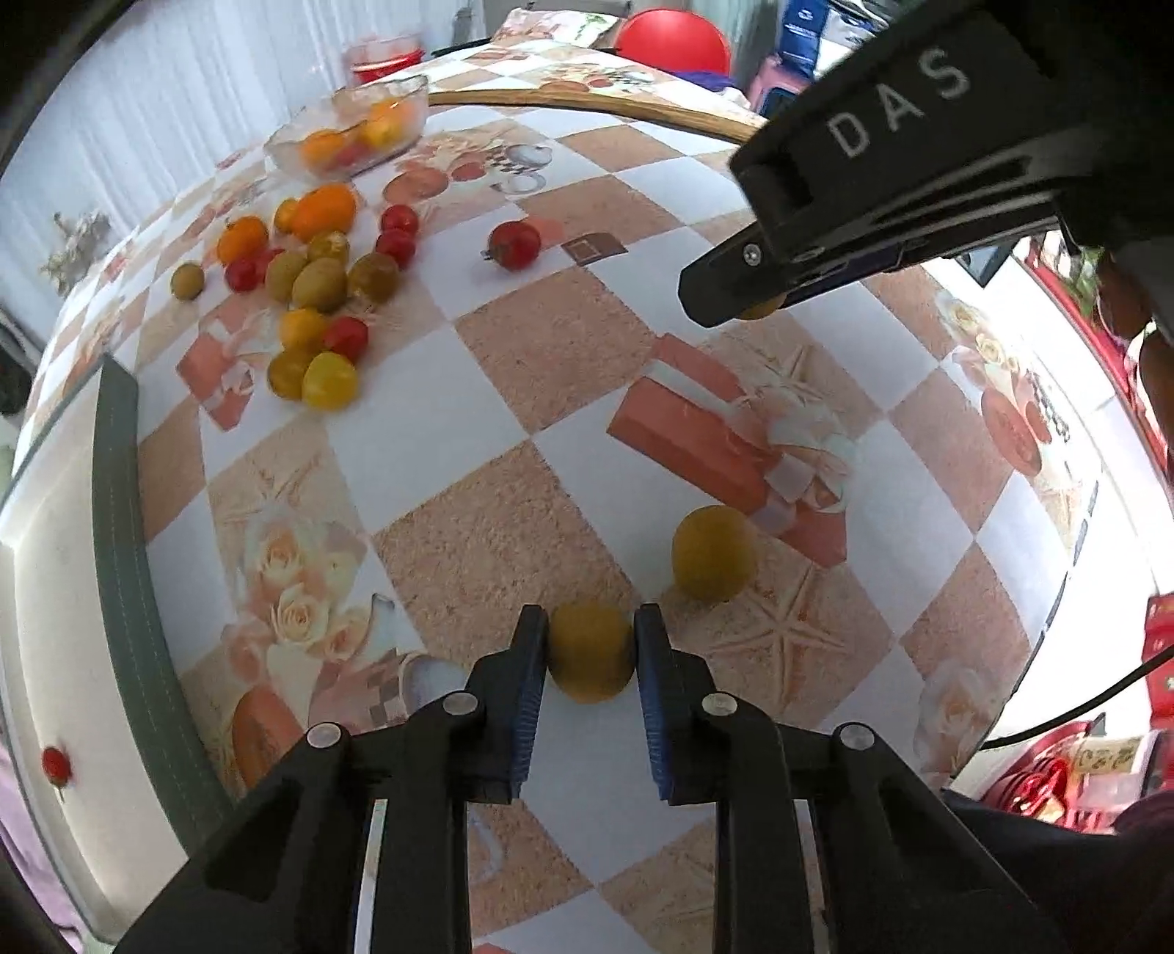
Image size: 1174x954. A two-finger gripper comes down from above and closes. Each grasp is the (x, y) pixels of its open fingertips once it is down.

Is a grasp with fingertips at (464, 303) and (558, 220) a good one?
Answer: Yes

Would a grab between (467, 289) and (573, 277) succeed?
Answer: No

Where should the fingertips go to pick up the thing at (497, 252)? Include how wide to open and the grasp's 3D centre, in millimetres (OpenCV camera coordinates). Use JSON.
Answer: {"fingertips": [[467, 266], [566, 250]], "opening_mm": 44, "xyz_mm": [-33, -107, 177]}

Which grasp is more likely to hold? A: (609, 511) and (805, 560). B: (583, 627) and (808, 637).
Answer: A

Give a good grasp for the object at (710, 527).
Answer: [[655, 498], [759, 620]]

